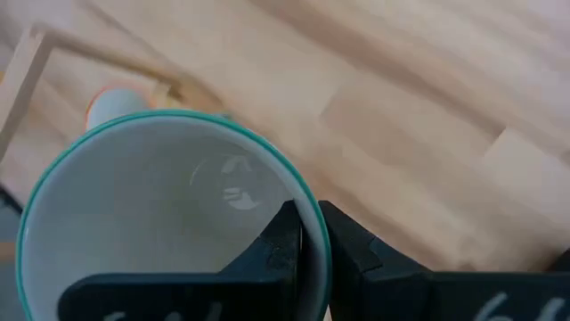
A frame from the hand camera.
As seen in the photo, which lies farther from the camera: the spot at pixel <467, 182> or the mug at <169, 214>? spot at pixel <467, 182>
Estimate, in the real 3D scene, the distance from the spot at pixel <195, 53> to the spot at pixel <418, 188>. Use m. 0.301
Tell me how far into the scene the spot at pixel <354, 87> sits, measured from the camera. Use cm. 30.5
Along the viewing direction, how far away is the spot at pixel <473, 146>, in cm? 27.5
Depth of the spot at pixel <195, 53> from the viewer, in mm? 359
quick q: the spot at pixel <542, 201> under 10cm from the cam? no
